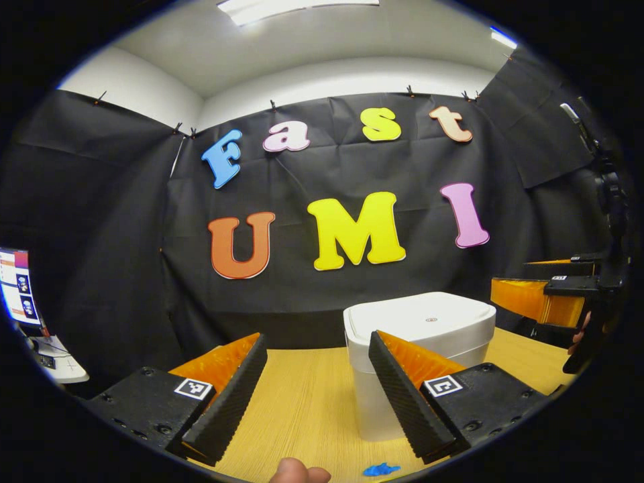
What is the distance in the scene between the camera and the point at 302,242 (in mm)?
765

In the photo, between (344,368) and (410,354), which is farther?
(344,368)

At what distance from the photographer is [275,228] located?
0.79m

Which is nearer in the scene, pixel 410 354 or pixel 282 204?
pixel 410 354

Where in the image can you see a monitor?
(17, 285)

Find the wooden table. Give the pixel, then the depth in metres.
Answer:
(304, 402), 0.349 metres

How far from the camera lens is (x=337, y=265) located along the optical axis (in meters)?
0.74

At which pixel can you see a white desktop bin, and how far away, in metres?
(420, 336), 0.179 metres

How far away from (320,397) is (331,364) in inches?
6.95

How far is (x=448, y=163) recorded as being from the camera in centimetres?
75.8

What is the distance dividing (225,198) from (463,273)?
3.363 ft

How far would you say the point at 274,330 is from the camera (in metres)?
0.71

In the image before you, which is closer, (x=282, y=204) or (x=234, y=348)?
(x=234, y=348)

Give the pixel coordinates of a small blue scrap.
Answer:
[382, 469]

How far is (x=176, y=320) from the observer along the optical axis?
69.2 centimetres

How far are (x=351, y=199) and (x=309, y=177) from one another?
7.82 inches

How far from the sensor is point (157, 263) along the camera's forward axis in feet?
2.27

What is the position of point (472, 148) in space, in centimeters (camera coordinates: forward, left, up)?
(74.1, -71.5, 50.5)

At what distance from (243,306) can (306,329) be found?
255mm

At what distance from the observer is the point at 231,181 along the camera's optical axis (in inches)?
33.41

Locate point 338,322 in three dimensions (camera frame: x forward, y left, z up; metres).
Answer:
(0.700, -0.058, -0.321)
